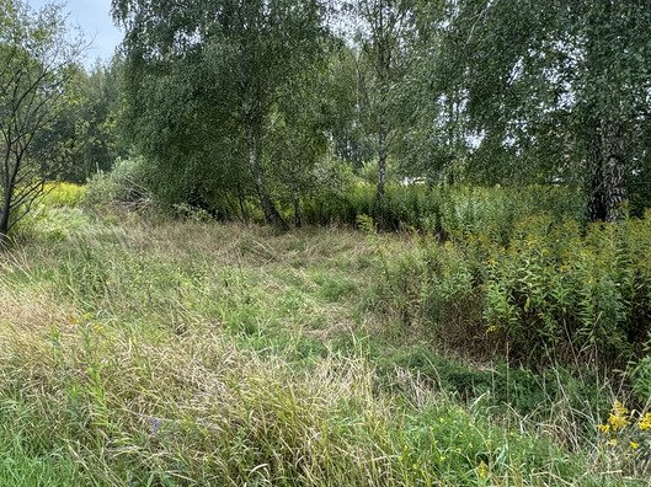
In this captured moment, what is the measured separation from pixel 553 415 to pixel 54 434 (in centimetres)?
288

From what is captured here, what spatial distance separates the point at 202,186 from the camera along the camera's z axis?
36.3ft

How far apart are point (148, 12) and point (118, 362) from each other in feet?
33.3

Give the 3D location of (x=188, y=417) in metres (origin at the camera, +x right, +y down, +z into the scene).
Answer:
(-0.75, 0.91, 2.21)

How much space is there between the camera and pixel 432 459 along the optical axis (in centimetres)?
202

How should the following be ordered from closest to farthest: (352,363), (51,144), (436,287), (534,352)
1. (352,363)
2. (534,352)
3. (436,287)
4. (51,144)

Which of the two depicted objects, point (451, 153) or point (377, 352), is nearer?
point (377, 352)

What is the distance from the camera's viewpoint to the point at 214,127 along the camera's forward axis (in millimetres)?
10264

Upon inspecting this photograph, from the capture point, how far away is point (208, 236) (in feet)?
30.0

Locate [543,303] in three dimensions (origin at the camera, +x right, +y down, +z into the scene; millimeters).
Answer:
(1634, 447, 3778)

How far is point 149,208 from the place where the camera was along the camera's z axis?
11.7m

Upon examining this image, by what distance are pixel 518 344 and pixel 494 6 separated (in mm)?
4090

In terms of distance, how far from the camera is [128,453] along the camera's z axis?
81.4 inches

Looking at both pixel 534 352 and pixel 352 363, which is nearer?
pixel 352 363

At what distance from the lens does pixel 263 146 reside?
1075 centimetres

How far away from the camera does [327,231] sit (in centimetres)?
1023

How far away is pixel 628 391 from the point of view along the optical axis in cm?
330

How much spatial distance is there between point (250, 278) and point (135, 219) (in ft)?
20.0

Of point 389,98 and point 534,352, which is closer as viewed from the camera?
point 534,352

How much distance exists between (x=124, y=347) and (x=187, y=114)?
7.86 metres

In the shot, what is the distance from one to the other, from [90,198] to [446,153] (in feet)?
39.5

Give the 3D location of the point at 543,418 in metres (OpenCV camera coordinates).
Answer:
(1.29, 1.08, 3.03)

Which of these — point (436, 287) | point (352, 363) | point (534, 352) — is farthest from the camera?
point (436, 287)
